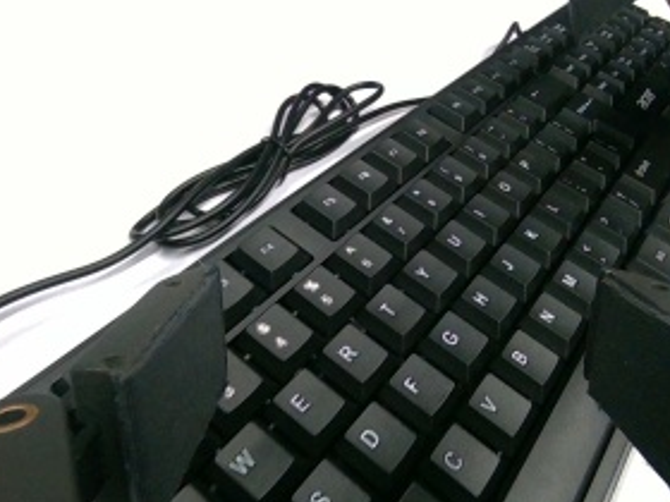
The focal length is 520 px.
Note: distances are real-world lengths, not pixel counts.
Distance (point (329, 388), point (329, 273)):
3.6 cm
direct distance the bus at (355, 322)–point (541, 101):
No bus visible
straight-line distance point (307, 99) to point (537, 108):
10.3 cm
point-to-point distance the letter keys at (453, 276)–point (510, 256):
2.4 cm
